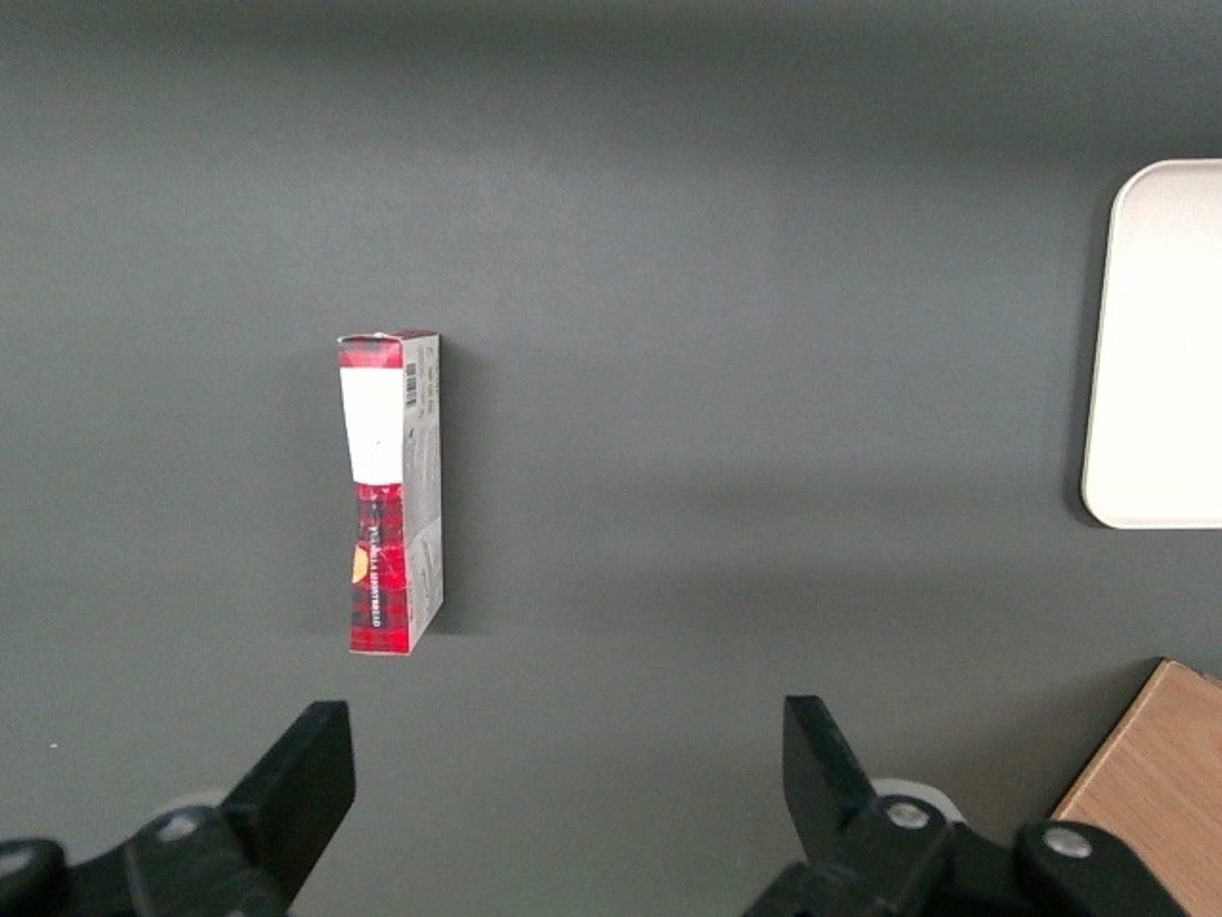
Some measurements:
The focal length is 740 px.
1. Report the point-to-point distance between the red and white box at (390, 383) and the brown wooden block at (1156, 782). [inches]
23.9 in
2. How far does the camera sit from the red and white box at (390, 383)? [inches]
16.9 in
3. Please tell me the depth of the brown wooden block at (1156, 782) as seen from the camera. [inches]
21.3 in
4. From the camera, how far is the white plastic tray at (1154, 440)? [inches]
21.3 in
